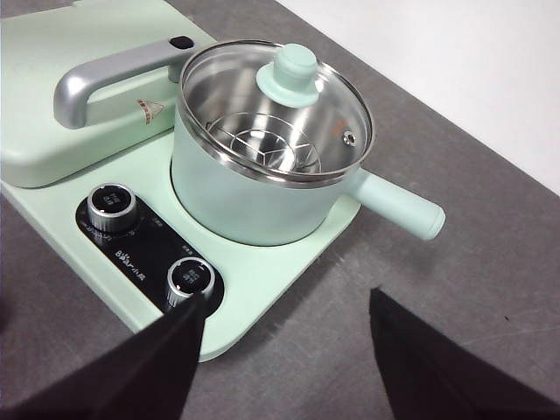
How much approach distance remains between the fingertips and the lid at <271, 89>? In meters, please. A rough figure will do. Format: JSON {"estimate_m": 0.19}
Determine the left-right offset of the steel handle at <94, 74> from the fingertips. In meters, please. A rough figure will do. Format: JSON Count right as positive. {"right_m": -0.14}
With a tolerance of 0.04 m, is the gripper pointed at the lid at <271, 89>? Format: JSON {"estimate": false}
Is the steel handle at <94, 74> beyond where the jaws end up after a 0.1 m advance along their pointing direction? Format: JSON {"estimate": true}
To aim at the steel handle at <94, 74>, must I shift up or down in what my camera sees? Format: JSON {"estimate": "up"}
